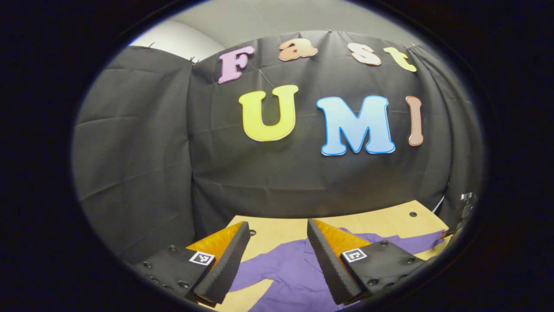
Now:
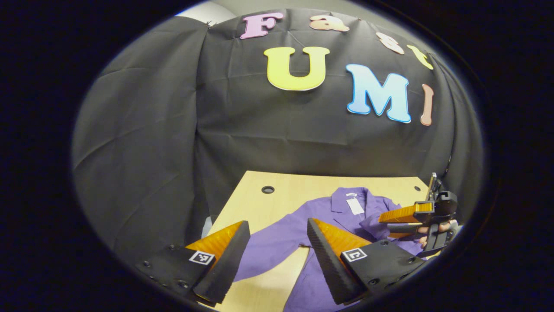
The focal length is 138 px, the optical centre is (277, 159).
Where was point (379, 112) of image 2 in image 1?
[356, 149]
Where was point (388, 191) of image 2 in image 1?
[375, 225]
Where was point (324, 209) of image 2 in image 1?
[297, 251]
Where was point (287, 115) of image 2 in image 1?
[264, 165]
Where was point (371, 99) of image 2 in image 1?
[346, 135]
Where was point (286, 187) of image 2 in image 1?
[267, 231]
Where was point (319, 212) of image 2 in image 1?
[291, 254]
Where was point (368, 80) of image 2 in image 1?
[341, 114]
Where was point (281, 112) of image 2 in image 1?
[259, 162]
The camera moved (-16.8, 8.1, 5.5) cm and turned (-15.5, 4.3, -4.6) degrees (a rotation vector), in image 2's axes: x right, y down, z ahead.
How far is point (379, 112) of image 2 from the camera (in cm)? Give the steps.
Same point in image 1: (356, 149)
Lens distortion: too large to triangulate
Depth by eye ≈ 54.2 cm
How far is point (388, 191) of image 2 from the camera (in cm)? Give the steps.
Same point in image 1: (375, 225)
Lens distortion: too large to triangulate
Depth by eye ≈ 58.2 cm
